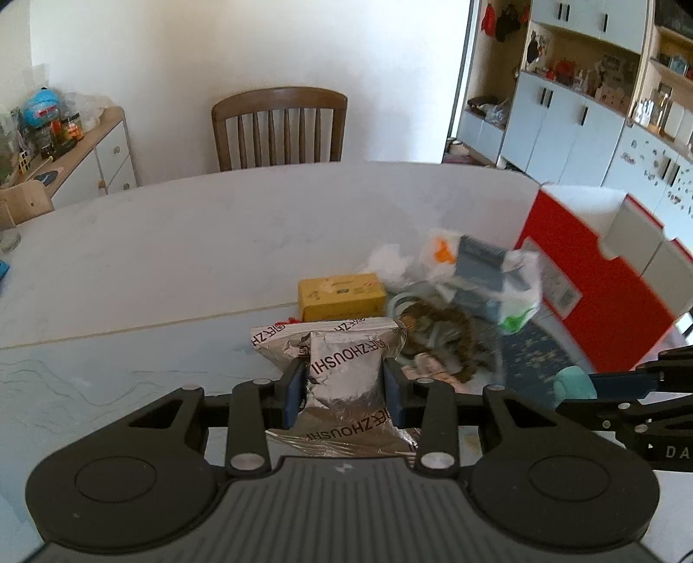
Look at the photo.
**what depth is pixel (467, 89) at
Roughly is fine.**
249 cm

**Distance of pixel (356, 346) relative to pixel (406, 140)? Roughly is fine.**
132 cm

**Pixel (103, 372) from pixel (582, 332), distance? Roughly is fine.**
47 cm

